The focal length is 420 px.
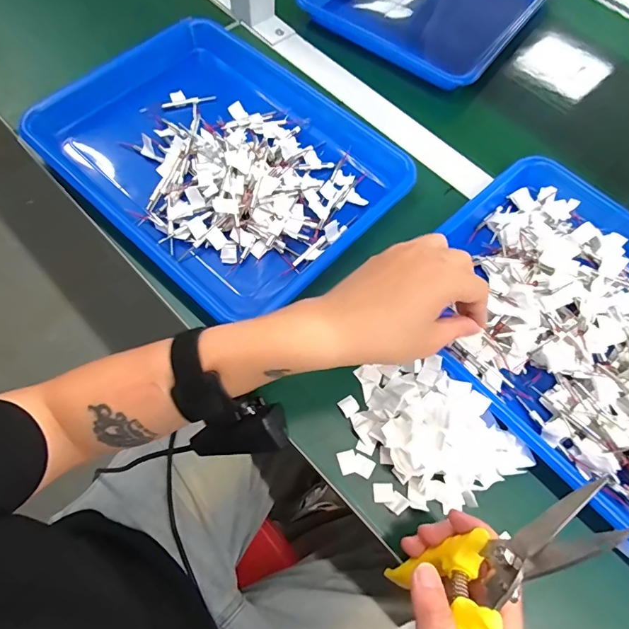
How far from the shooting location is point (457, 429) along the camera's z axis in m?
0.327

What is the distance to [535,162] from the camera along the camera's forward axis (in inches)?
16.89

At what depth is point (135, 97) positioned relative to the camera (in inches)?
18.72

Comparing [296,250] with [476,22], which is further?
[476,22]

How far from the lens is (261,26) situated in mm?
525

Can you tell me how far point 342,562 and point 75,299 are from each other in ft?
3.922

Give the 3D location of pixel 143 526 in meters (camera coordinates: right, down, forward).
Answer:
(-0.178, 0.221, 0.429)

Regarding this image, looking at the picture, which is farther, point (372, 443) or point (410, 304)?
point (372, 443)

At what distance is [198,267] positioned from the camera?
1.282 ft

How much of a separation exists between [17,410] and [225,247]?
0.204 m

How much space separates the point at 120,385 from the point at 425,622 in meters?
0.223

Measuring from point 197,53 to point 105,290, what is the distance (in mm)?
1036

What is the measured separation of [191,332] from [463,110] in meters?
0.585

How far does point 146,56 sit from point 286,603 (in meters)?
0.626

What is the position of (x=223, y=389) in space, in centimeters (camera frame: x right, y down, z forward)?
(-6.0, 5.0, 27.5)

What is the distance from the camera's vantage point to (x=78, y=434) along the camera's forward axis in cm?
29.6

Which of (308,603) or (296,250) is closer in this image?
(296,250)

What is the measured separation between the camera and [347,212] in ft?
1.378

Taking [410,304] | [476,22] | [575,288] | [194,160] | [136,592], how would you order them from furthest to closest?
[476,22], [194,160], [575,288], [136,592], [410,304]

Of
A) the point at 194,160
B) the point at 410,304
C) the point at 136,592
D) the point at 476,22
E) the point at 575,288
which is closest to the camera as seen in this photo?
the point at 410,304

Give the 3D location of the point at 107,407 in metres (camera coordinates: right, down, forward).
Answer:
(-0.136, 0.062, 0.273)

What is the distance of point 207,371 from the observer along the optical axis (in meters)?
0.272

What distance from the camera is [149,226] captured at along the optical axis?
39.7 centimetres
